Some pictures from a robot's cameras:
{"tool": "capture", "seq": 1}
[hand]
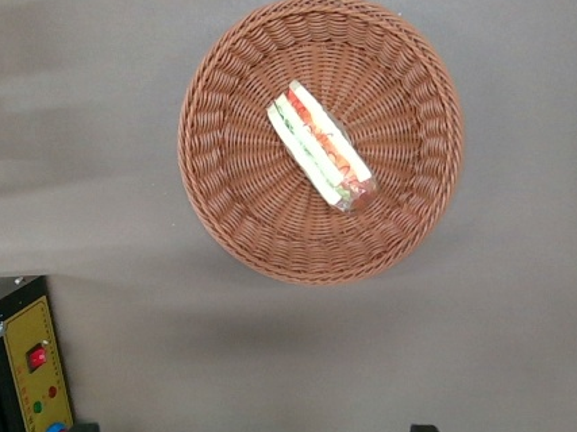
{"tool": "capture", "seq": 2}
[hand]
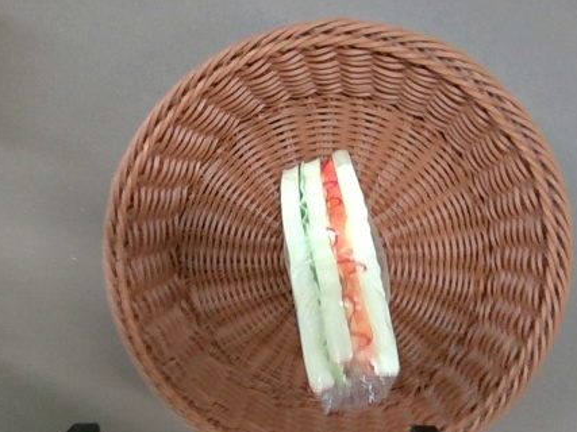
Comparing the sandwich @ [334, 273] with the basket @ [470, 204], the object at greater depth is the basket.
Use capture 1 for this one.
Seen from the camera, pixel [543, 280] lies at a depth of 611 mm.
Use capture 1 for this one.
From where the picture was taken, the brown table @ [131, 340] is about 659 mm away.
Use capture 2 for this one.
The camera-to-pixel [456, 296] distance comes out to 360 mm.
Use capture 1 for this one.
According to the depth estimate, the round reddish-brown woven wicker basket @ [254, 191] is 603 mm from the camera.
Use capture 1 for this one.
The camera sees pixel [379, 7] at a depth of 517 mm.
